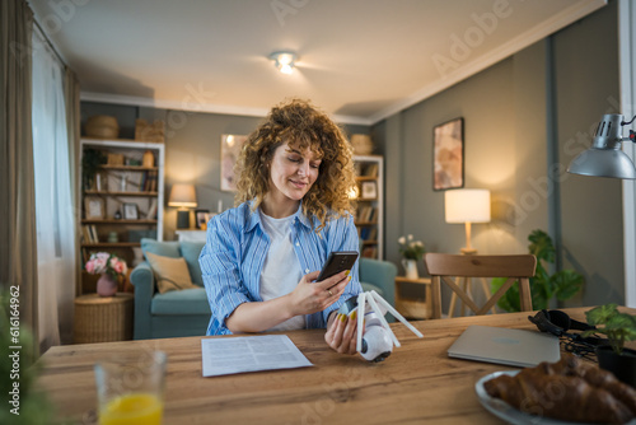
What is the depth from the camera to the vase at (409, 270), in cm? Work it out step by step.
Edges: (409, 259), (412, 279)
True span across the line of sight ≈ 23.0 cm
Apparent span = √((412 - 409)² + (279 - 259)²) = 20 px
Focal length ≈ 420 px
Depth = focal length · true span / apparent span = 420 · 23.0 / 20 = 483.0 cm
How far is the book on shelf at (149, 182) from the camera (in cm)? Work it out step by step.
Edges: (148, 170), (148, 191)
True span across the line of sight ≈ 26.7 cm
Apparent span = 191 - 170 = 21 px
Depth = focal length · true span / apparent span = 420 · 26.7 / 21 = 534.0 cm
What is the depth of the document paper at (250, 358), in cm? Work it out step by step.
Edges: (202, 371), (312, 364)
True span across the line of sight ≈ 24.3 cm
Apparent span = √((312 - 202)² + (371 - 364)²) = 110 px
Depth = focal length · true span / apparent span = 420 · 24.3 / 110 = 92.8 cm
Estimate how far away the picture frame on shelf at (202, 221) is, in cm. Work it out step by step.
Edges: (202, 209), (202, 230)
True span across the line of sight ≈ 26.8 cm
Apparent span = 230 - 209 = 21 px
Depth = focal length · true span / apparent span = 420 · 26.8 / 21 = 536.0 cm
